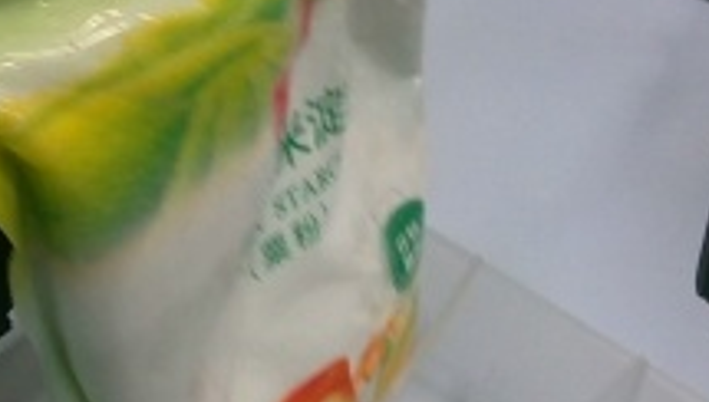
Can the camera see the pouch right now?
yes

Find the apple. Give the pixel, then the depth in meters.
I can't tell, because I don't see any apple.

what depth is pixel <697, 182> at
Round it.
0.37 m

